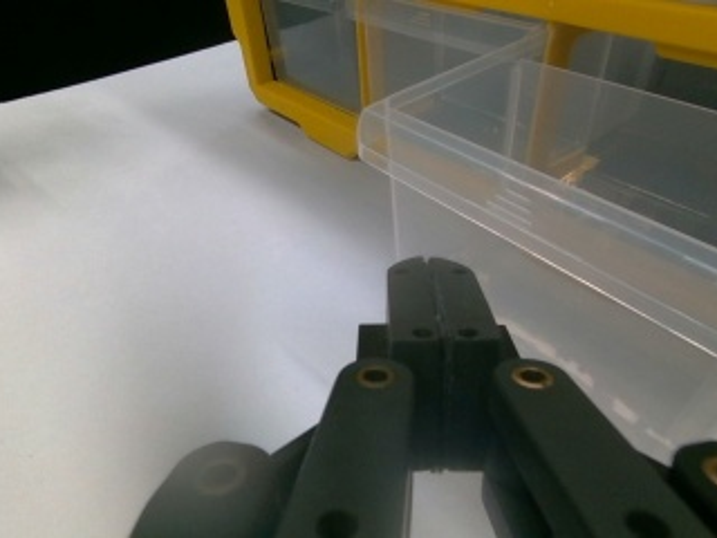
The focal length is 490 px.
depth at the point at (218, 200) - 30.6 cm
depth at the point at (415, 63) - 26.1 cm
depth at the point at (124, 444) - 18.4 cm
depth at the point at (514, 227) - 11.8 cm
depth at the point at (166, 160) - 35.1 cm
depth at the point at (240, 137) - 37.1 cm
